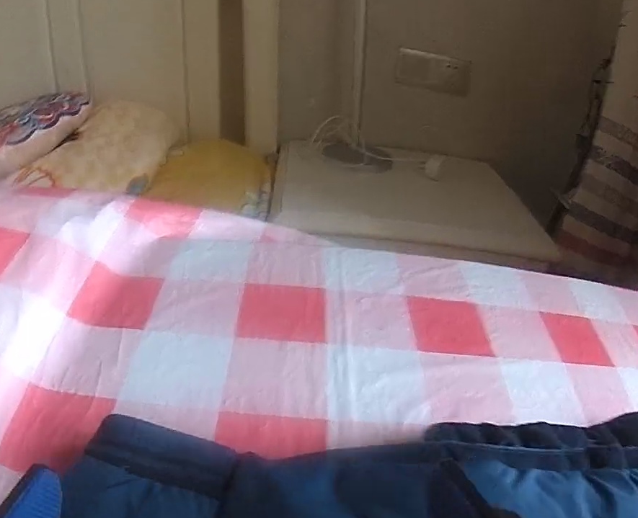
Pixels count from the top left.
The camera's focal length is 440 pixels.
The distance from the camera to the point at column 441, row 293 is 32.7 cm.
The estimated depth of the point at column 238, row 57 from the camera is 89.3 cm.
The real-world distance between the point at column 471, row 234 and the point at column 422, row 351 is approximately 51.3 cm.
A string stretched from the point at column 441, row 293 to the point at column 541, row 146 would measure 91.9 cm.
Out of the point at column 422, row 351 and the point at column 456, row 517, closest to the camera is the point at column 456, row 517.
